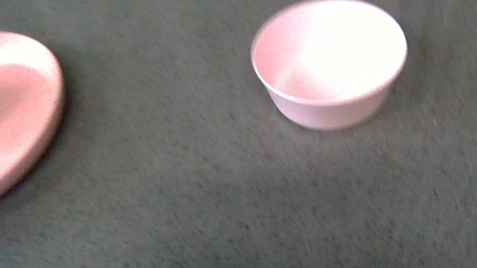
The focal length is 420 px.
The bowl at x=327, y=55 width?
About 11.9cm across.

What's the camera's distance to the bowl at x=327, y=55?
The bowl at x=327, y=55 sits about 38.1cm away.

